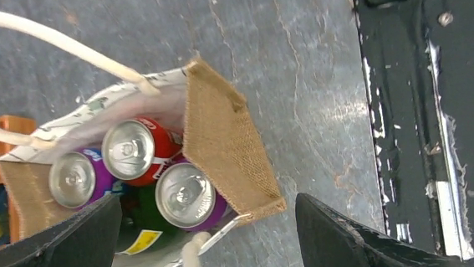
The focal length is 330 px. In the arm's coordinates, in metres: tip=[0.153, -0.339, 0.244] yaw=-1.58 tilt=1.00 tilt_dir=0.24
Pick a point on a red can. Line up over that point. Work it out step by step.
Red can: pixel (140, 149)
Where the gripper would land: (282, 189)
Offset right in the picture ≈ -0.105 m
Offset up in the picture ≈ 0.037 m
Picture right, in the arm's axes = (cos(yaw), sin(yaw)) = (cos(-1.58), sin(-1.58)) = (-0.009, -1.000)
Picture up, in the arm's axes = (-sin(yaw), cos(yaw)) = (1.000, -0.009)
Move = offset right × picture right + offset up × picture up = -0.105 × (-0.009, -1.000) + 0.037 × (1.000, -0.009) = (0.038, 0.105) m
New position = tip + move = (0.153, -0.339) + (0.038, 0.105) = (0.191, -0.234) m
Length of the move = √(0.038² + 0.105²) = 0.112 m
Lined up before the move (within 0.02 m)? 0.112 ≥ 0.02, so no
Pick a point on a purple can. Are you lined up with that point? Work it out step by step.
Purple can: pixel (81, 179)
Where the gripper would land: (282, 189)
Offset right in the picture ≈ -0.170 m
Offset up in the picture ≈ 0.011 m
Picture right, in the arm's axes = (cos(yaw), sin(yaw)) = (cos(-1.58), sin(-1.58)) = (-0.009, -1.000)
Picture up, in the arm's axes = (-sin(yaw), cos(yaw)) = (1.000, -0.009)
Move = offset right × picture right + offset up × picture up = -0.170 × (-0.009, -1.000) + 0.011 × (1.000, -0.009) = (0.013, 0.170) m
New position = tip + move = (0.153, -0.339) + (0.013, 0.170) = (0.166, -0.169) m
Length of the move = √(0.013² + 0.170²) = 0.170 m
Lined up (within 0.02 m)? 0.170 ≥ 0.02, so no
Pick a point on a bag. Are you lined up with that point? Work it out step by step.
Bag: pixel (188, 99)
Where the gripper would land: (282, 189)
Offset right in the picture ≈ -0.042 m
Offset up in the picture ≈ 0.068 m
Picture right, in the arm's axes = (cos(yaw), sin(yaw)) = (cos(-1.58), sin(-1.58)) = (-0.009, -1.000)
Picture up, in the arm's axes = (-sin(yaw), cos(yaw)) = (1.000, -0.009)
Move = offset right × picture right + offset up × picture up = -0.042 × (-0.009, -1.000) + 0.068 × (1.000, -0.009) = (0.068, 0.041) m
New position = tip + move = (0.153, -0.339) + (0.068, 0.041) = (0.221, -0.298) m
Length of the move = √(0.068² + 0.041²) = 0.079 m
Lined up (within 0.02 m)? 0.079 ≥ 0.02, so no
